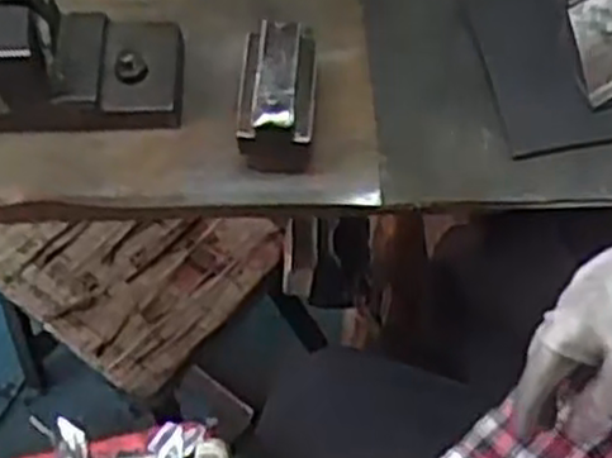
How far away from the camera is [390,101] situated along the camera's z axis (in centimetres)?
57.2

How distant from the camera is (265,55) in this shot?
0.52 metres

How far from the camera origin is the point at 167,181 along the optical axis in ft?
1.80

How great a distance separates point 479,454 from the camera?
54.1 cm

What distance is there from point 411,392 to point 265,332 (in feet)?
1.75

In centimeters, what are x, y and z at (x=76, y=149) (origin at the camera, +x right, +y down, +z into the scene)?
(-12.6, -4.4, 55.8)

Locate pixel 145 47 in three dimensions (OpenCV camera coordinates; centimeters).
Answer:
(-8.9, -10.2, 56.0)

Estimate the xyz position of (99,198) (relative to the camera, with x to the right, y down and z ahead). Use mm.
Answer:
(-111, -17, 546)

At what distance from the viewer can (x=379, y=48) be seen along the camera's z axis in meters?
0.60

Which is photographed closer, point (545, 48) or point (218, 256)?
point (545, 48)

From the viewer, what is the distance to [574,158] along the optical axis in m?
0.54

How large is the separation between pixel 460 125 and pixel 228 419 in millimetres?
665

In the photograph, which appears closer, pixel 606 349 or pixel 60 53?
pixel 606 349

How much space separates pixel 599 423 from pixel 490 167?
15.6 cm

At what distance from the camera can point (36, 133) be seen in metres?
0.56

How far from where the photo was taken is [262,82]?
1.674ft

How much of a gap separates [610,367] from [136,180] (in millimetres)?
273

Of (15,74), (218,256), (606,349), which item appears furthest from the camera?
(218,256)

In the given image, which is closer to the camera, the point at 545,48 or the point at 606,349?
the point at 606,349

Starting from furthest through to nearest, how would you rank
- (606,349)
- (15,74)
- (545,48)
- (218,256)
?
(218,256) > (545,48) > (15,74) > (606,349)

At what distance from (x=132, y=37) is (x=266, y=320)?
2.037ft

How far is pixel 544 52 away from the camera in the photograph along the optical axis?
0.60 meters

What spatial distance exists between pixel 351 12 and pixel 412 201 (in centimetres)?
14.2
